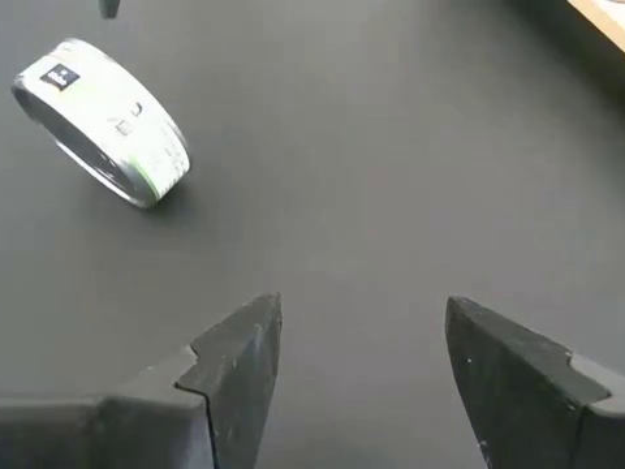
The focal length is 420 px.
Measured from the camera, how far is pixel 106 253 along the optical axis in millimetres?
240

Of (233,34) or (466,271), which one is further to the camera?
(233,34)

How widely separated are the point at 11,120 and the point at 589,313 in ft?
1.239

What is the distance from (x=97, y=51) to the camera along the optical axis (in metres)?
0.191

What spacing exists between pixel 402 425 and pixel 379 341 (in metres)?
0.043

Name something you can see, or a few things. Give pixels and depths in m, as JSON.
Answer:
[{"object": "can", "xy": [104, 125], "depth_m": 0.182}]

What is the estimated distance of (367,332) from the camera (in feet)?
0.745

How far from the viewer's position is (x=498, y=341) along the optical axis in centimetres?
7.7

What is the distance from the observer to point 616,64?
0.334 m

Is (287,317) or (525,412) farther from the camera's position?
(287,317)

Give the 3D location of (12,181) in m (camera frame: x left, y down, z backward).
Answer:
(0.180, -0.032, -0.257)

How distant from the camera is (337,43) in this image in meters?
0.325

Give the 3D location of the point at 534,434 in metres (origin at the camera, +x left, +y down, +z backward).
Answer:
(-0.036, 0.033, -0.066)

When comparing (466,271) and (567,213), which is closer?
(466,271)

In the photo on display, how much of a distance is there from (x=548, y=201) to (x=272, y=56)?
22.0 cm

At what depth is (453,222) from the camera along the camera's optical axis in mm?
260

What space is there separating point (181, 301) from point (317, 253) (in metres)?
0.080

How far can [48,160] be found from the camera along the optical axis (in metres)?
0.265
